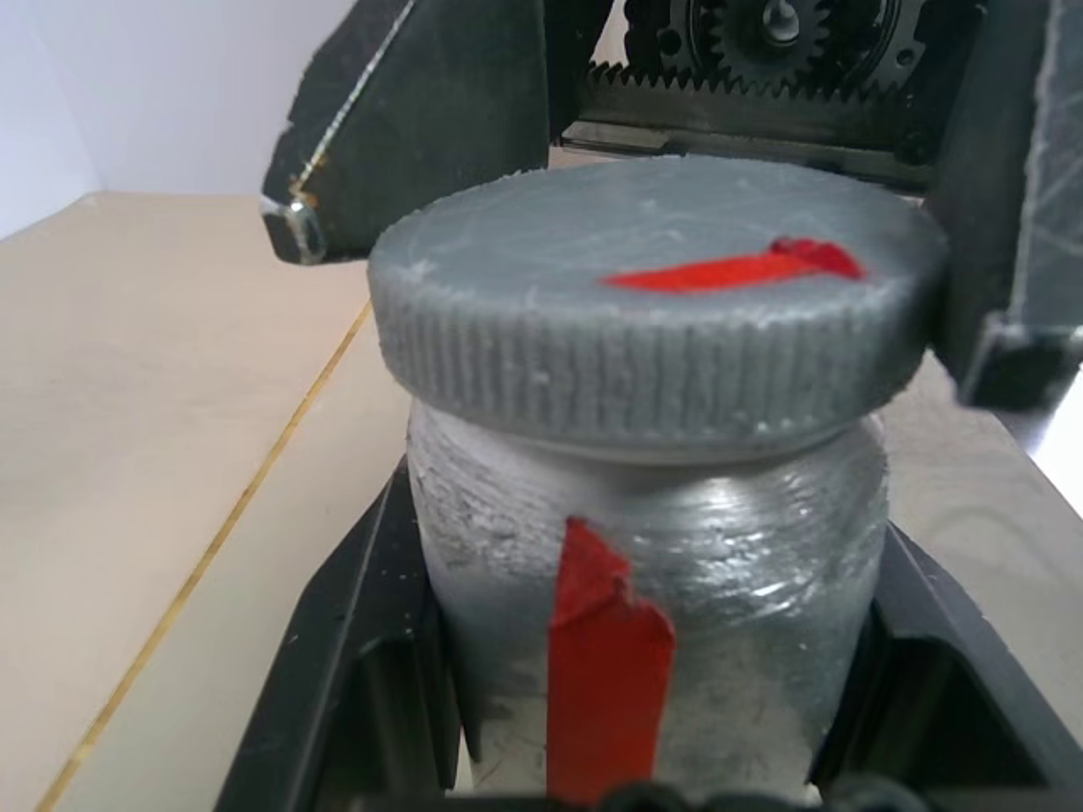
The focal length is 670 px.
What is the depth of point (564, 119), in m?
0.103
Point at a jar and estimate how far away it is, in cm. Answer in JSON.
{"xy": [731, 548], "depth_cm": 5.3}
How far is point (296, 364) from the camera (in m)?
0.398
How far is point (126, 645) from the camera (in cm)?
24.2
